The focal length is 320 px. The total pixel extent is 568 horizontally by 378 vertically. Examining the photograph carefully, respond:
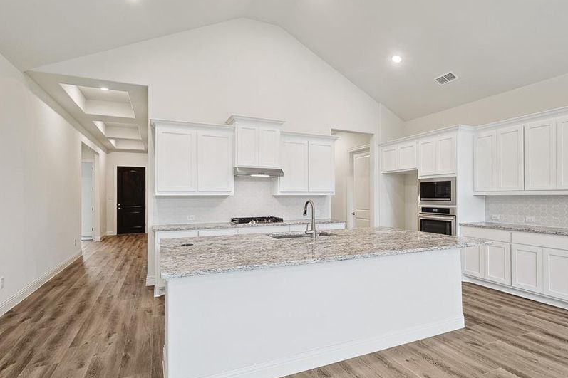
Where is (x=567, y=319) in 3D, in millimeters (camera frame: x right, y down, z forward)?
(2859, 1322, 3073)

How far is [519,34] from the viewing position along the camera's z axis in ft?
11.9

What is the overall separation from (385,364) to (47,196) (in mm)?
5084

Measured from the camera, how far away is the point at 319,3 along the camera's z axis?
460 cm

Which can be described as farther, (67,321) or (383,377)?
(67,321)

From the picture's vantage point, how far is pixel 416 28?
4.23m

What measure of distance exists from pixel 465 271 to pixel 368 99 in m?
3.45

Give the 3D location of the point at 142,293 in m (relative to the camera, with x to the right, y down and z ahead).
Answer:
(-1.81, 1.35, 4.16)

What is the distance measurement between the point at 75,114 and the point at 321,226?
4.93 meters

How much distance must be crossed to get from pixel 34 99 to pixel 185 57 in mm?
2021

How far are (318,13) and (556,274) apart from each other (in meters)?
4.56

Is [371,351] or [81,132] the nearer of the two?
[371,351]

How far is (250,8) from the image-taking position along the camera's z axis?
4917 mm

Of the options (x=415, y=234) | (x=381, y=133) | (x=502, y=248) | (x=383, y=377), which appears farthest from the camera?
(x=381, y=133)

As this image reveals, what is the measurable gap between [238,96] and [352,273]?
362cm

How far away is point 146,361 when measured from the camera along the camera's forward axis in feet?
7.94

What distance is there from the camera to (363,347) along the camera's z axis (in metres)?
2.46

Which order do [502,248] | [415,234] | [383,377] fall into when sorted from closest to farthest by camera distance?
[383,377], [415,234], [502,248]

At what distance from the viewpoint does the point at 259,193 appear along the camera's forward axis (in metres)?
5.18

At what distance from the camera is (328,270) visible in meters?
2.37

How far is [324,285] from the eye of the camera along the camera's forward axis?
2.35 m

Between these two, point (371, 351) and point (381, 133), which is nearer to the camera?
point (371, 351)

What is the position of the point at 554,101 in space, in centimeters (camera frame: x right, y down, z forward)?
(341, -110, 391)
